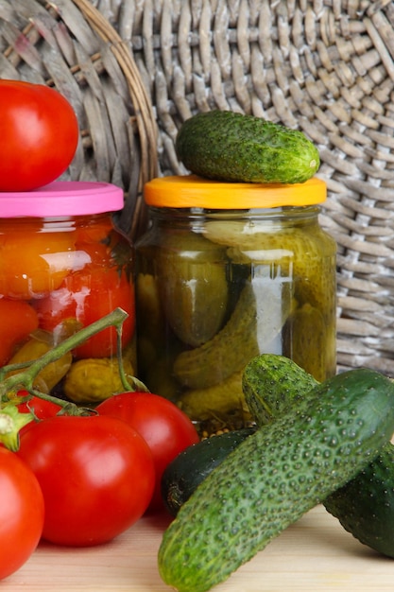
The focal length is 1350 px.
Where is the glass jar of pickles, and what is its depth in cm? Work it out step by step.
Pixel: (231, 288)
Edge pixels: (193, 419), (263, 184)
Size in the image = √((263 - 193)² + (419 - 184)²) = 245 px
True size ≈ 11.3 cm
Depth = focal length · true size / size in the image = 1350 · 11.3 / 245 = 62.3 cm
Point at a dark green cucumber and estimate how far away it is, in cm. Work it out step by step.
Pixel: (246, 148)
Edge pixels: (178, 137), (319, 162)
Size in the image = √((319 - 178)² + (162 - 137)²) = 143 px
True size ≈ 6.6 cm
Depth = focal length · true size / size in the image = 1350 · 6.6 / 143 = 62.3 cm
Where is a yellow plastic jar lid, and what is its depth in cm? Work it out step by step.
Pixel: (231, 194)
Edge pixels: (144, 192), (325, 194)
Size in the image = √((325 - 144)² + (194 - 192)²) = 181 px
True size ≈ 8.3 cm
Depth = focal length · true size / size in the image = 1350 · 8.3 / 181 = 61.9 cm
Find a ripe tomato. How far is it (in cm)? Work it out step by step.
Pixel: (89, 477)
Edge pixels: (57, 415), (119, 533)
Size in the image = √((119 - 57)² + (533 - 415)²) = 133 px
True size ≈ 5.2 cm
Depth = focal length · true size / size in the image = 1350 · 5.2 / 133 = 52.8 cm
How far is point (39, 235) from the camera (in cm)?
59.7
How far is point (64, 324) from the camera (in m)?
0.60
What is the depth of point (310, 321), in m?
0.64
